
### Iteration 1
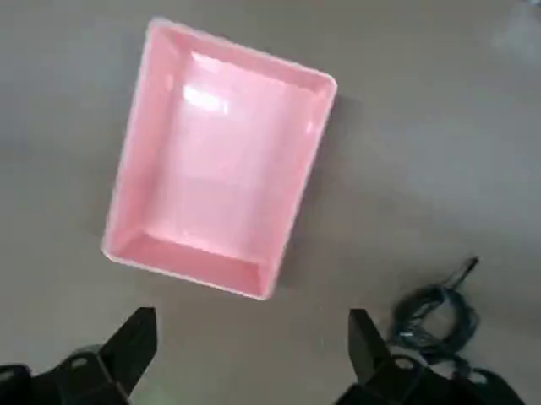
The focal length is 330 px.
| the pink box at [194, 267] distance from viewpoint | 493 millimeters |

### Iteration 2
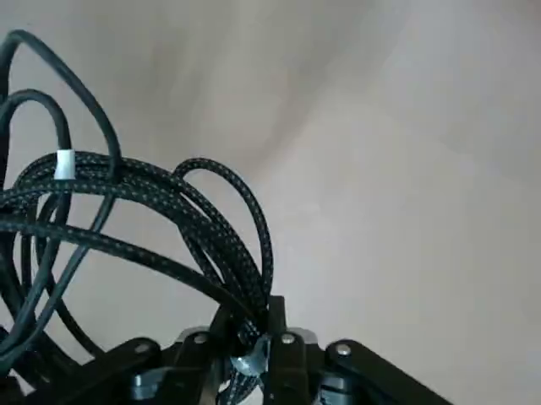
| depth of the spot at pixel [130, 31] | 309 millimeters |
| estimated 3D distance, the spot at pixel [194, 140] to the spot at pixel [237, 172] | 54 millimeters |

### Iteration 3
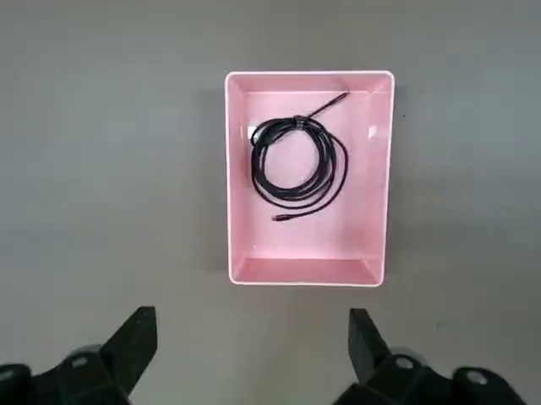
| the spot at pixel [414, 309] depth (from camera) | 615 millimeters |
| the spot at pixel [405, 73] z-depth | 546 millimeters |
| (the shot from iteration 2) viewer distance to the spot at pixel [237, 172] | 340 millimeters |
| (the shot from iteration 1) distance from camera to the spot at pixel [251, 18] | 477 millimeters |
